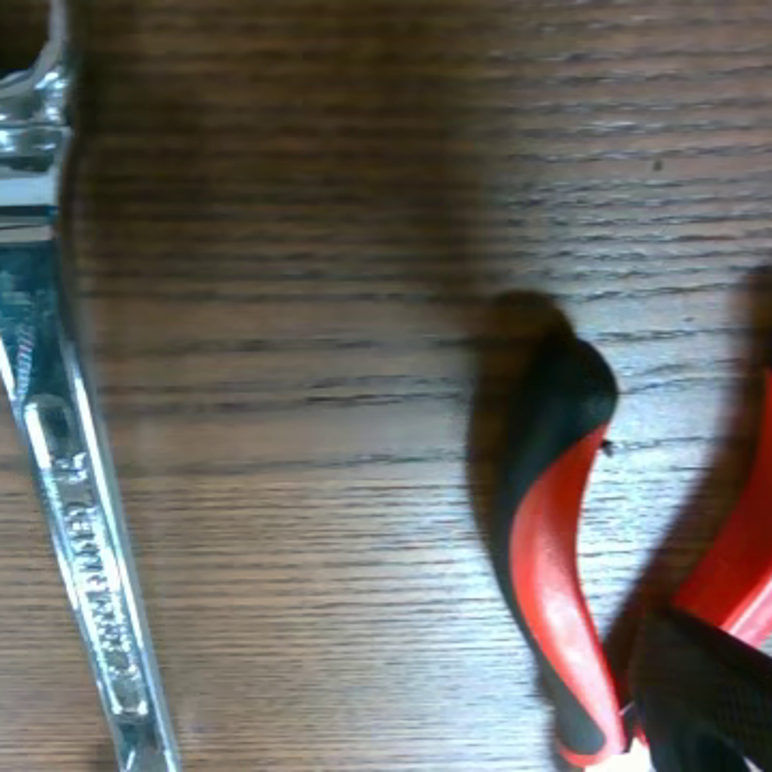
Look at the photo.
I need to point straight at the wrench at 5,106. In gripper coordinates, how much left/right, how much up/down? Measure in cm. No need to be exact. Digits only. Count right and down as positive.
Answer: (-3, -7)
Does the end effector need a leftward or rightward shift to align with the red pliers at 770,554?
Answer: right
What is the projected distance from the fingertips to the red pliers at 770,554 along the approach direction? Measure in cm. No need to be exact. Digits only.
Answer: 1
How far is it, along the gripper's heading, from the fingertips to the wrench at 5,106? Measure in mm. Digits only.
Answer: 7
